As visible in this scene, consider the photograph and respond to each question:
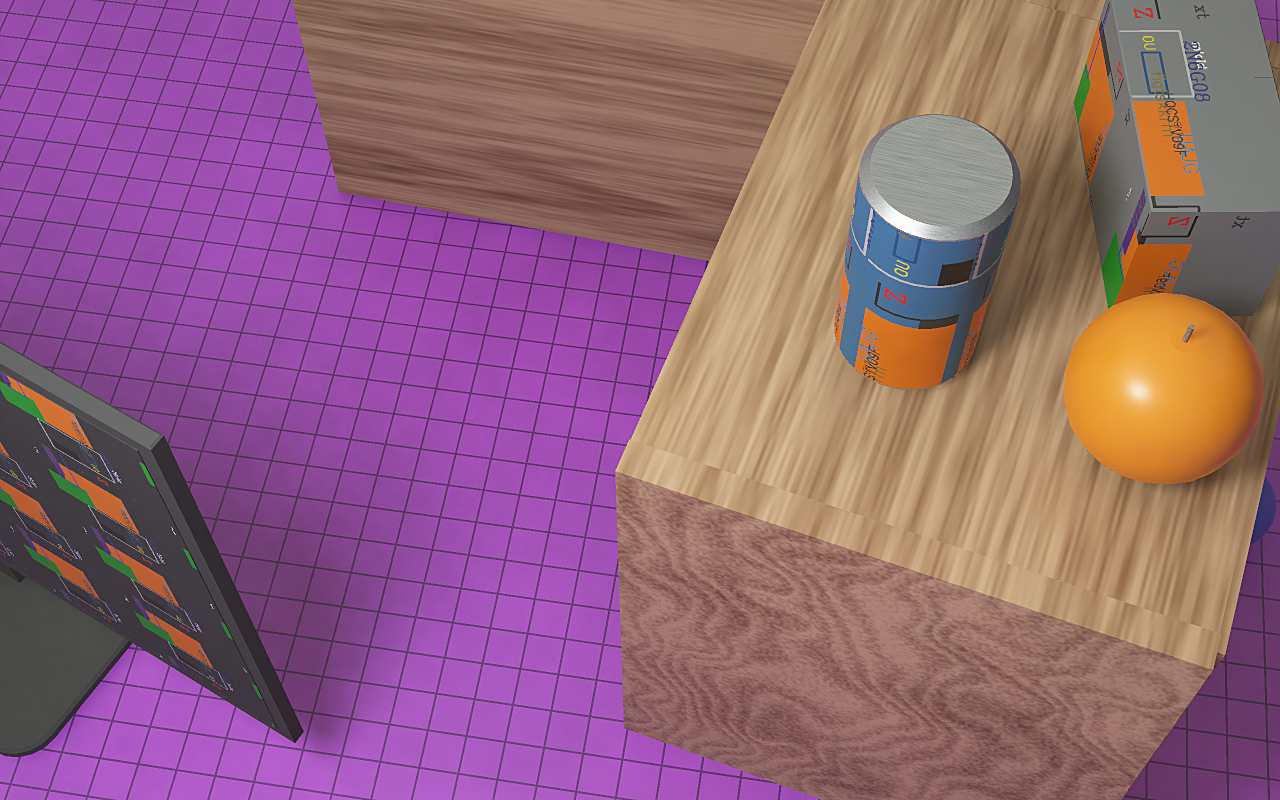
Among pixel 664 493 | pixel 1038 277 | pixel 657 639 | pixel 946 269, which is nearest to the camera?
pixel 946 269

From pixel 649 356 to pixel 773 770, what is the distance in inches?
12.14

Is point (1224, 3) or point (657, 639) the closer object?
point (1224, 3)

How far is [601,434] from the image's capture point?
115.8cm

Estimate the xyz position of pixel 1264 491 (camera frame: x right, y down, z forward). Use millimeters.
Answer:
(384, 56, 1074)

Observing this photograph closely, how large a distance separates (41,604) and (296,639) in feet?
0.526

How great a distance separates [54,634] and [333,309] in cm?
28.9

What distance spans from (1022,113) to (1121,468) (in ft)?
0.739

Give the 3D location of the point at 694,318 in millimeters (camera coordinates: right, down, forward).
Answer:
(26, -38, 822)

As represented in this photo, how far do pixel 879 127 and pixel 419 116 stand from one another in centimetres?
39.3

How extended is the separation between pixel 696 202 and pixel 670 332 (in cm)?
9.2

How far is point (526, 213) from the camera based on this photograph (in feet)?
4.034

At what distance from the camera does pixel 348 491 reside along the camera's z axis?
1.136m

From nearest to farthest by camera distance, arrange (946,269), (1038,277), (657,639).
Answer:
(946,269) < (1038,277) < (657,639)

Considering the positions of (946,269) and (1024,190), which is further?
(1024,190)

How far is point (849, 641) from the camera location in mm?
835

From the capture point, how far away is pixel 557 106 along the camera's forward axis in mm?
1123

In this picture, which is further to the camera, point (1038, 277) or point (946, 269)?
point (1038, 277)

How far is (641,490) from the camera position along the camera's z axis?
2.574 feet

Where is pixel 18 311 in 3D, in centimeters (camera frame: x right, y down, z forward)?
(-43.1, -6.1, 121.1)

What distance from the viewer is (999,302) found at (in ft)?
2.709

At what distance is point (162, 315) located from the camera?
47.58 inches

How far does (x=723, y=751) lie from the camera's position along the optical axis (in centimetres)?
102.1
